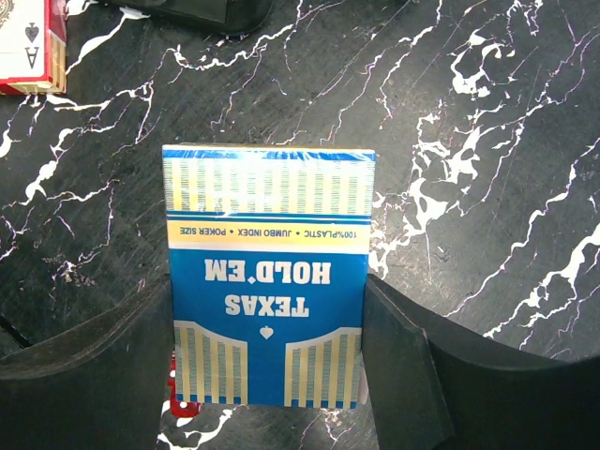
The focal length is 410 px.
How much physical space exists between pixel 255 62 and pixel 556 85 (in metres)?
0.195

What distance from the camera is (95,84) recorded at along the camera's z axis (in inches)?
10.08

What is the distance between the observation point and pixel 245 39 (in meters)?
0.261

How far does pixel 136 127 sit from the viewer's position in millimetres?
257

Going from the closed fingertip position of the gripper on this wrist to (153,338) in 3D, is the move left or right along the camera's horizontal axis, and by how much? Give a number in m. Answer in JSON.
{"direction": "left", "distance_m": 0.029}

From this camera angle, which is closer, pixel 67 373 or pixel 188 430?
pixel 67 373

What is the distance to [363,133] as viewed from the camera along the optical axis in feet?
0.868

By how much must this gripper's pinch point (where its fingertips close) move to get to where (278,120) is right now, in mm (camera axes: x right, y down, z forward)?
(-3, -88, 113)

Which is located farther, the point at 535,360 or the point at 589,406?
the point at 535,360

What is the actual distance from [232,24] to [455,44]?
0.144 m

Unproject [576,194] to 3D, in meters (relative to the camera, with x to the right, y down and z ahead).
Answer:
(0.177, -0.020, 0.271)

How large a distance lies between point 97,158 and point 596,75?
1.075ft

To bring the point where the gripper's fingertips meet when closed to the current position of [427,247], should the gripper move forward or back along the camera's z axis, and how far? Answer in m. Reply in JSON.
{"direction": "forward", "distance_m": 0.117}

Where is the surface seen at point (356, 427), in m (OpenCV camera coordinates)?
(0.036, 0.130, 0.262)

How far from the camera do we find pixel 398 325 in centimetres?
9.8

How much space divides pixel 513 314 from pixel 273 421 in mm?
169

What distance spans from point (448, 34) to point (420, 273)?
0.510 feet

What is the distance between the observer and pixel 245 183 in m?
0.124

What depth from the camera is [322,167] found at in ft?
0.405

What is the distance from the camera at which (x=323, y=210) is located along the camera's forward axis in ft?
0.414

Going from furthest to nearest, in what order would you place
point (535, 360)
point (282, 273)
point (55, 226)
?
point (55, 226) > point (282, 273) > point (535, 360)

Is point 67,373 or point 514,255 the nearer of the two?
point 67,373

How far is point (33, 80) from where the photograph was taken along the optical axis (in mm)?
234

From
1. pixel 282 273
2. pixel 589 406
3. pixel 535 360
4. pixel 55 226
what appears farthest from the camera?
pixel 55 226

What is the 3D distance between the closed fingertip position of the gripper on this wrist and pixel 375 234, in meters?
0.131

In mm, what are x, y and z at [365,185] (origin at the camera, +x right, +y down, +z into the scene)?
(19, -12, 125)

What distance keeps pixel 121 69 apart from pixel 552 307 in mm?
319
